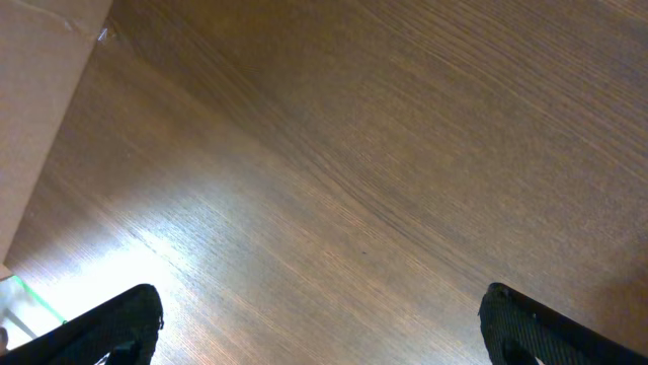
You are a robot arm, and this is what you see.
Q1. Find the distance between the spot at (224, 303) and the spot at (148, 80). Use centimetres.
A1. It's about 29.1 centimetres.

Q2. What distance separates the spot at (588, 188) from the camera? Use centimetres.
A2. Approximately 29.8 centimetres.

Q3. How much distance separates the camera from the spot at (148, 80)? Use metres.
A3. Its depth is about 0.401 metres.

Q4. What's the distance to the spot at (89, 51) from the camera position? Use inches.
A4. About 16.4 inches from the camera.

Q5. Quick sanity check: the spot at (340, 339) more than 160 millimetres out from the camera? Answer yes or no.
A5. Yes.

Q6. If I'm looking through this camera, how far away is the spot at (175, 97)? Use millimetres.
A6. It's 394 millimetres away.

